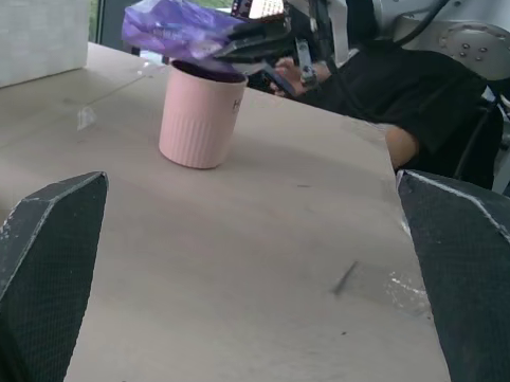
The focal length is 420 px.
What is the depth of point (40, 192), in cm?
7.9
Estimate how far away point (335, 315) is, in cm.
28.7
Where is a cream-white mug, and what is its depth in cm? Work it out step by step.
Position in the image: (200, 115)
Opposite edges: (163, 108), (234, 125)
Apparent size = sqrt((234 - 163)^2 + (125 - 108)^2) = 73 px
Actual size: about 7.3 cm
Distance = focal length * actual size / apparent size = 420 * 7.3 / 73 = 42.0 cm
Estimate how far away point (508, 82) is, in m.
0.352
